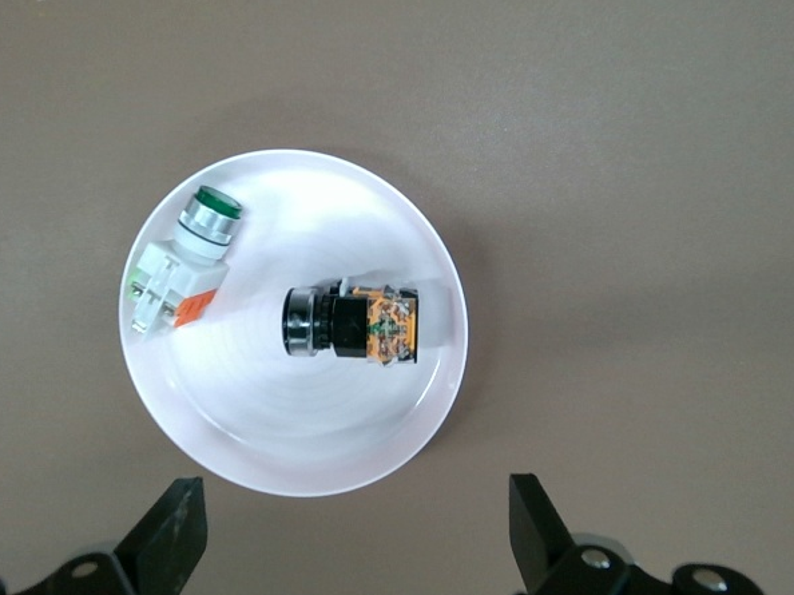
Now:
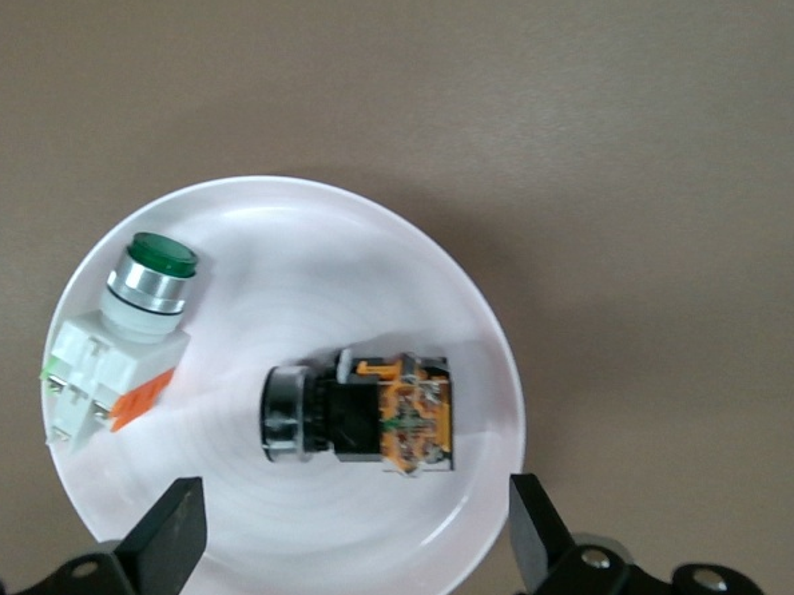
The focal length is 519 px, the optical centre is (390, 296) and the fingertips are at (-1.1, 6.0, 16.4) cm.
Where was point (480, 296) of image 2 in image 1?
[444, 247]
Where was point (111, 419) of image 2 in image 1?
[175, 317]
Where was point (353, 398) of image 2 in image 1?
[349, 307]
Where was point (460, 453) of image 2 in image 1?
[422, 361]
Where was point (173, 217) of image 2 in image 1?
[226, 176]
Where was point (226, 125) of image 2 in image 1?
[267, 112]
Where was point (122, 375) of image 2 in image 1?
[187, 283]
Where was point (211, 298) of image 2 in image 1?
[247, 239]
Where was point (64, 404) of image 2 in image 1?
[143, 304]
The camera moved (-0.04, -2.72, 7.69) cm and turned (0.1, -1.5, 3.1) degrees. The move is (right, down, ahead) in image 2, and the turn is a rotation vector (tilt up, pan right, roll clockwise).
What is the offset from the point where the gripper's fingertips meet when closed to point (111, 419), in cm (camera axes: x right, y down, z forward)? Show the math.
Same point in image 1: (175, 317)
Lens distortion: small
Corrected for the turn = (175, 317) rotated by (-0.1, 1.5, -3.1) degrees = (192, 329)
Disparity in y = 329 - 419 = -90 px
Pixels from centre = 329 - 296 = 33 px
Depth = (focal length * move down - pixels from centre * move ahead) / disparity = (519 * (-2.72) - 33 * 7.69) / (-90) = (-1411.68 - 253.77) / (-90) = -1665.45 / (-90) = 18.5 cm
Right of the camera = (x - centre x) * depth / focal length = (111 - 390) * 18.5 / 519 = -9.9 cm
Down from the camera = (y - centre y) * depth / focal length = (419 - 296) * 18.5 / 519 = 4.4 cm
From the fingertips = (right, down, depth) - fingertips = (-9.9, 4.4, 18.5) - (-1.1, 6.0, 16.4) = (-8.8, -1.6, 2.1) cm
Is that point where the fingertips would close? no
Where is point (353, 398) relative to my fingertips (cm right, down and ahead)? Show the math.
Same point in image 1: (349, 307)
Lens distortion: small
Corrected for the turn = (349, 307) rotated by (-0.1, 1.5, -3.1) degrees = (363, 310)
Disparity in y = 310 - 398 = -88 px
Pixels from centre = 310 - 296 = 14 px
Depth = (focal length * move down - pixels from centre * move ahead) / disparity = (519 * (-2.72) - 14 * 7.69) / (-88) = (-1411.68 - 107.66) / (-88) = -1519.34 / (-88) = 17.3 cm
Right of the camera = (x - centre x) * depth / focal length = (353 - 390) * 17.3 / 519 = -1.2 cm
Down from the camera = (y - centre y) * depth / focal length = (398 - 296) * 17.3 / 519 = 3.4 cm
From the fingertips = (right, down, depth) - fingertips = (-1.2, 3.4, 17.3) - (-1.1, 6.0, 16.4) = (-0.1, -2.6, 0.9) cm
Is that point where the fingertips would close? no
